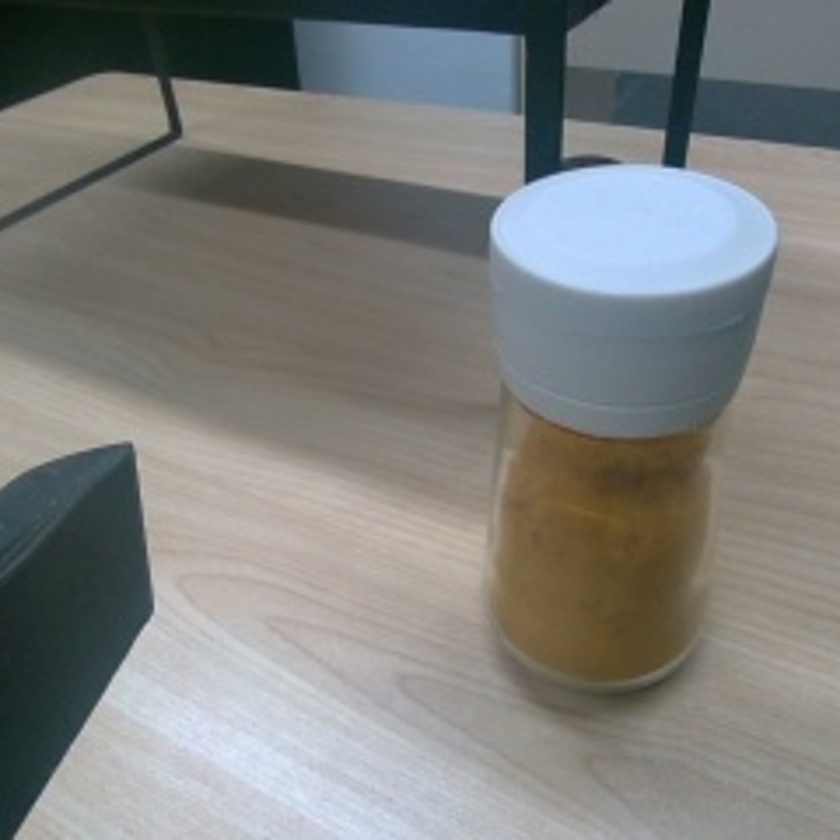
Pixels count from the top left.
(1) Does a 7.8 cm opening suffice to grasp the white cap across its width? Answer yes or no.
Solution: Yes
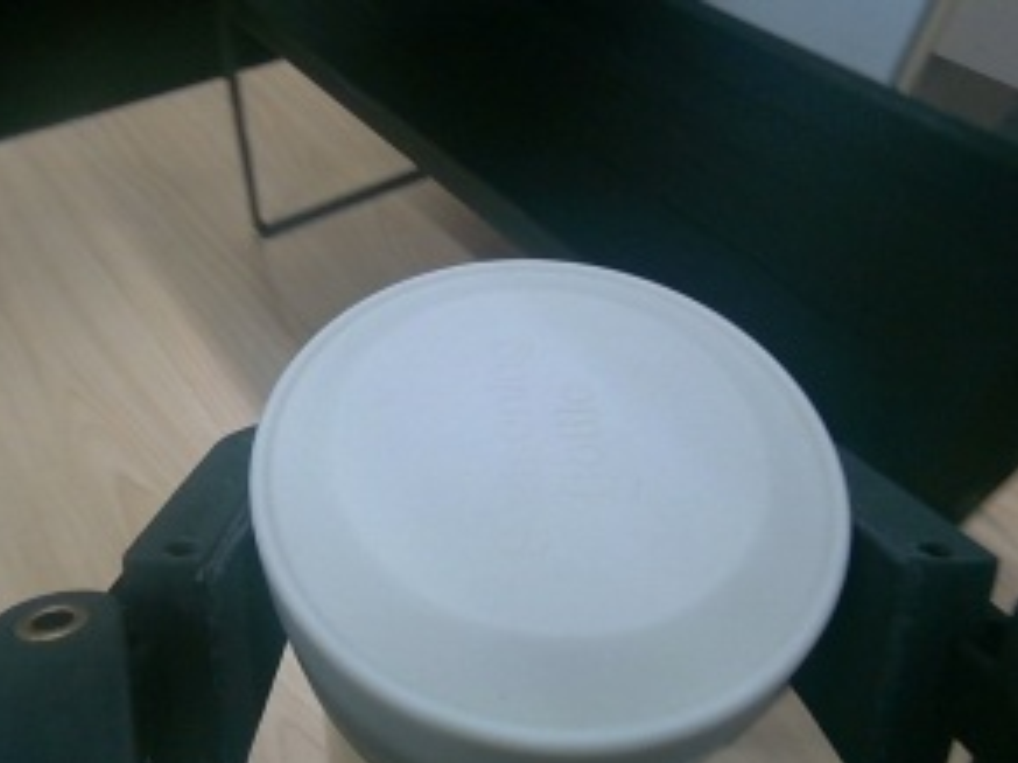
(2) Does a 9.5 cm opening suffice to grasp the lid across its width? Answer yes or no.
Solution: Yes
